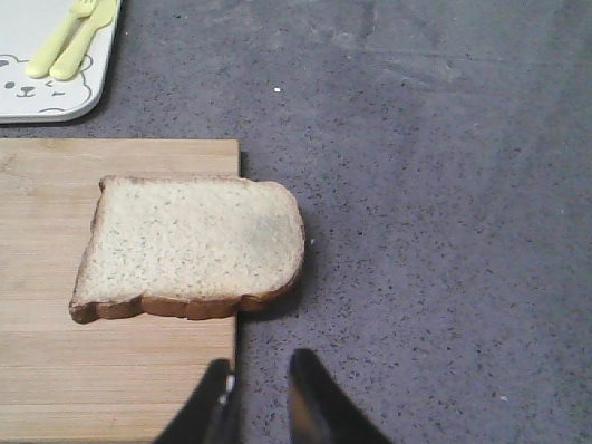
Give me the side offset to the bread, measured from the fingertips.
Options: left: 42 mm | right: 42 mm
left: 42 mm
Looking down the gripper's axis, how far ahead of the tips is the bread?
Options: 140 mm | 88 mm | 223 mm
223 mm
